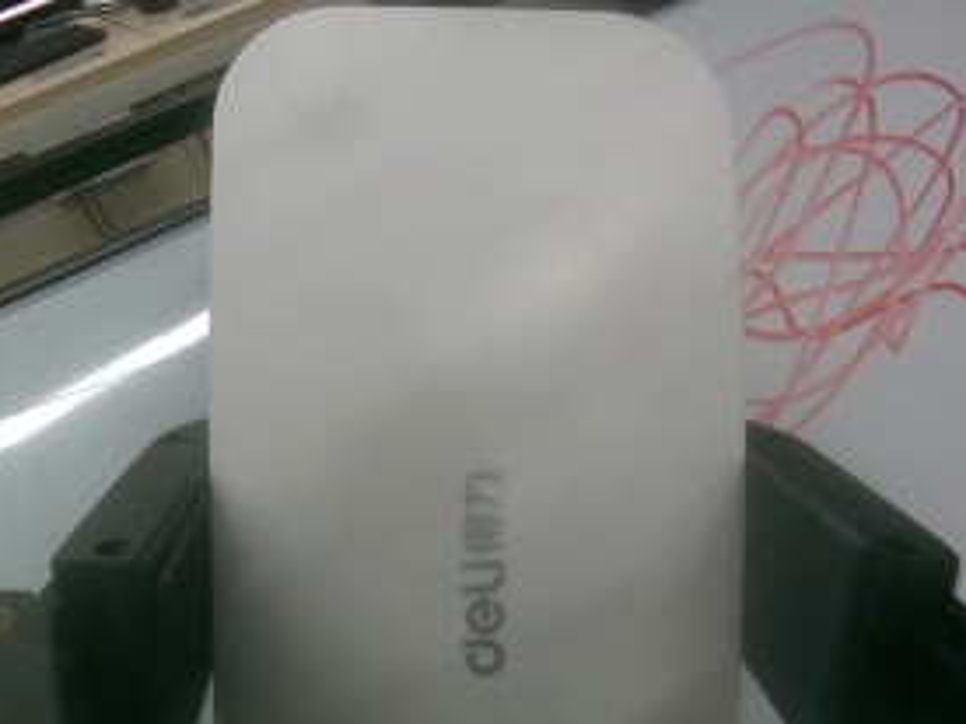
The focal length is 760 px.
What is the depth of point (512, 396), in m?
0.087
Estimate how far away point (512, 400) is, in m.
0.087
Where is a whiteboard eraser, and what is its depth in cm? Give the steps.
Location: (467, 435)
Edges: (211, 424), (743, 424)
Size in pixels = 743 - 211 = 532 px
Real size ≈ 6.2 cm
Depth = focal length · real size / size in pixels = 760 · 6.2 / 532 = 8.9 cm
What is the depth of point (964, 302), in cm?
17.4
